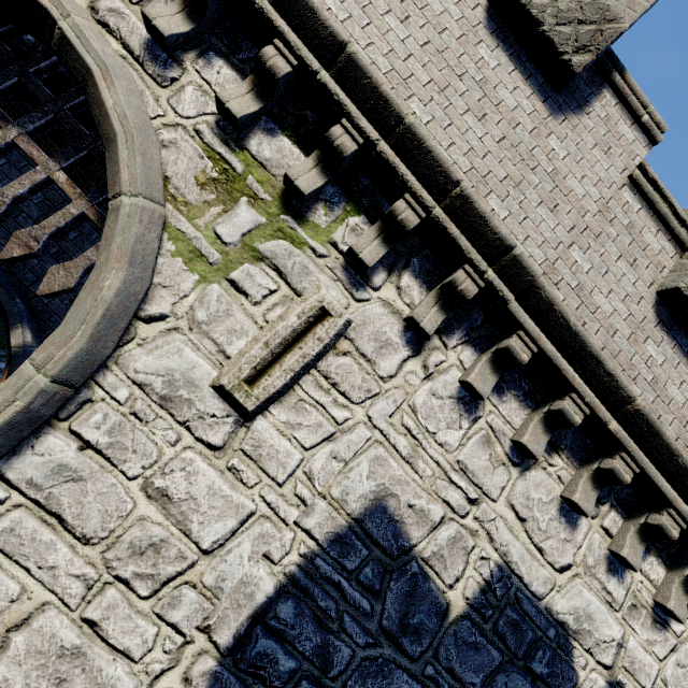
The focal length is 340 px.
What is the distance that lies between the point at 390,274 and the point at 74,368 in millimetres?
3197

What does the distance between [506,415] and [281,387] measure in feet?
9.12

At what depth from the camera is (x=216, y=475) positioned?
334 cm

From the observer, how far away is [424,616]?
376 centimetres

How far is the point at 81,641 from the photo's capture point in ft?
9.75

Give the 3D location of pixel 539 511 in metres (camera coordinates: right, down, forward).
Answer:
(2.40, 2.05, 4.23)

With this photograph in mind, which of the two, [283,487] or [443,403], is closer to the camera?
[283,487]

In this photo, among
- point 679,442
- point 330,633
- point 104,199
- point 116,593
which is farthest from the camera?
point 679,442

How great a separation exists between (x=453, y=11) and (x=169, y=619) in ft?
22.7

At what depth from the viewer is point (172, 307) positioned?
3369mm

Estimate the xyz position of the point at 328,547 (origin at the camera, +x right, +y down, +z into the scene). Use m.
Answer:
(-0.16, 2.12, 3.58)

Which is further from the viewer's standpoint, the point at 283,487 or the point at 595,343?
the point at 595,343

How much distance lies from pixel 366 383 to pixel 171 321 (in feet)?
6.81

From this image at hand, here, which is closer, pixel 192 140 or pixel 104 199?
pixel 192 140

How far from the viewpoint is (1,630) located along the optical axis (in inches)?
112

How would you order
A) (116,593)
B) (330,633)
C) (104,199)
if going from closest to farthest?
(116,593) < (330,633) < (104,199)

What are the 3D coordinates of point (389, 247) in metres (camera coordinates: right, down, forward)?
(0.51, -1.08, 3.85)

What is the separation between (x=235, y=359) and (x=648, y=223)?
17.5ft

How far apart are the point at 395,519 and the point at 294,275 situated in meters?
2.88

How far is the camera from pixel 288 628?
3.42m

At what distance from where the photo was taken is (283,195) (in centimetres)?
373

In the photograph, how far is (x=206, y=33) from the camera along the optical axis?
12.1 feet

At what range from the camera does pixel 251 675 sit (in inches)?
130
